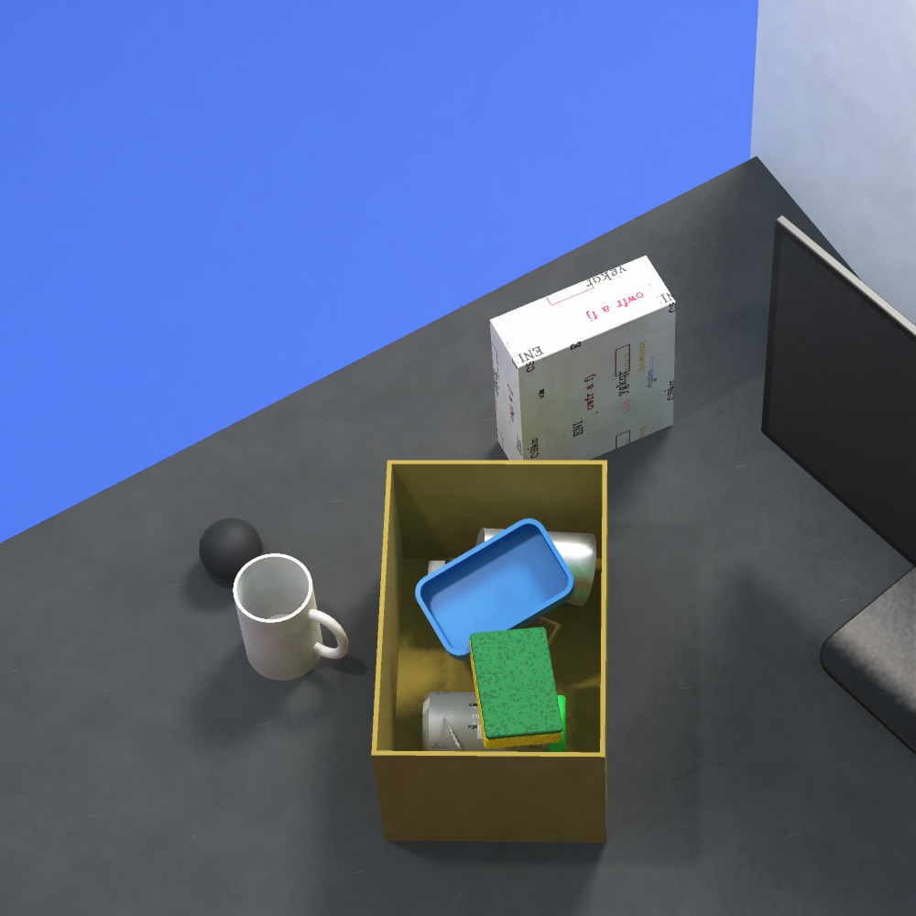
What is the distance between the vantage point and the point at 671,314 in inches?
109.35

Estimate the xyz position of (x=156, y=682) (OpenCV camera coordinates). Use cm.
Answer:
(-28.3, 21.1, 281.0)

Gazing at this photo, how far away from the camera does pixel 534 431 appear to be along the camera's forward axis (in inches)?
111.51

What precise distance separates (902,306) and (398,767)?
0.74 m

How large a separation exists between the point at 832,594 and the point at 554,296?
1.270 ft

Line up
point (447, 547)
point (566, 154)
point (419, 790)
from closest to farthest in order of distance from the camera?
point (419, 790), point (447, 547), point (566, 154)

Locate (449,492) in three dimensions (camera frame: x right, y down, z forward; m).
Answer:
(-0.008, 0.032, 2.764)

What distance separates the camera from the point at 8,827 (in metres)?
2.74

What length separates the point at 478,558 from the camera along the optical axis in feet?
8.92

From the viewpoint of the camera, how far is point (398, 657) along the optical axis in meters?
2.80

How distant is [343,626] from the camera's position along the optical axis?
9.295 feet

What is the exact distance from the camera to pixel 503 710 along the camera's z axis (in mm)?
2631

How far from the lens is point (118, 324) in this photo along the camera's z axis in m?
3.98

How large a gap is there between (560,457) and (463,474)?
0.18 m

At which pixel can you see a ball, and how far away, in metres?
(229, 547), 2.819 metres

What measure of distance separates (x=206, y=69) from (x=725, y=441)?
5.003 ft

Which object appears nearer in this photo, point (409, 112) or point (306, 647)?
point (306, 647)

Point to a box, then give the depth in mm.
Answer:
(585, 366), 2782 mm

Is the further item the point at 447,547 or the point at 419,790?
the point at 447,547
